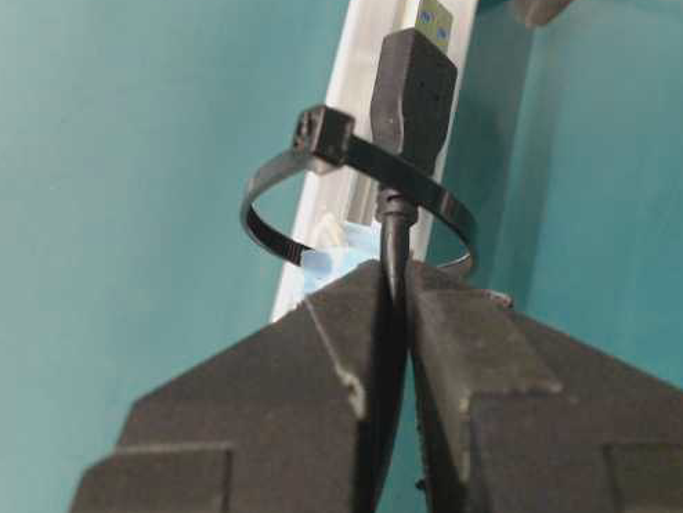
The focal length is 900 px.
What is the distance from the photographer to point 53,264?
0.21m

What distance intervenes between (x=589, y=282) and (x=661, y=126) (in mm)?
49

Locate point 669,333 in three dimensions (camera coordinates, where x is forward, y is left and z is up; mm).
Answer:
(221, -82, -19)

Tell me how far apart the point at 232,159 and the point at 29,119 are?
50 millimetres

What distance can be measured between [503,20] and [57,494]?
0.16 m

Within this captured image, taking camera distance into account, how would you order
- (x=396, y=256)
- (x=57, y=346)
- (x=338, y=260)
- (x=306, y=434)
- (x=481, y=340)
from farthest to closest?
(x=57, y=346)
(x=338, y=260)
(x=396, y=256)
(x=481, y=340)
(x=306, y=434)

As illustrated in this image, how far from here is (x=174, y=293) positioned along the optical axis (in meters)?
0.21

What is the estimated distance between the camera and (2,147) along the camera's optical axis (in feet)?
0.71

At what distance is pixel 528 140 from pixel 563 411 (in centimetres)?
15.9

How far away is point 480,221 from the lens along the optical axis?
224mm

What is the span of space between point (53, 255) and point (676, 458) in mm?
167

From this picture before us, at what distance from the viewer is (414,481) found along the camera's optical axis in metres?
0.20

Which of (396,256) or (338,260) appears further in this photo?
(338,260)

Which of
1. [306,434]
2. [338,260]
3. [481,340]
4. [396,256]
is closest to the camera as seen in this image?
[306,434]

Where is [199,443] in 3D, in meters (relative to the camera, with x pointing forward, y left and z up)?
(0.077, 0.012, -0.016)

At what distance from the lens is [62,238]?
0.695 ft

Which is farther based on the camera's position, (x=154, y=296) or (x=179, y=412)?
(x=154, y=296)

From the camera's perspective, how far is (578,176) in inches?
9.08

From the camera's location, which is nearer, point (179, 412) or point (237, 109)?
point (179, 412)

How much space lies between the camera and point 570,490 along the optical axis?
0.07 metres

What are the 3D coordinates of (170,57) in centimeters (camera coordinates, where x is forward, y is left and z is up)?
(22.8, 4.3, 5.0)

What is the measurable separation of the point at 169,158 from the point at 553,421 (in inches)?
6.18

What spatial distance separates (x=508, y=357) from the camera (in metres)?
0.10
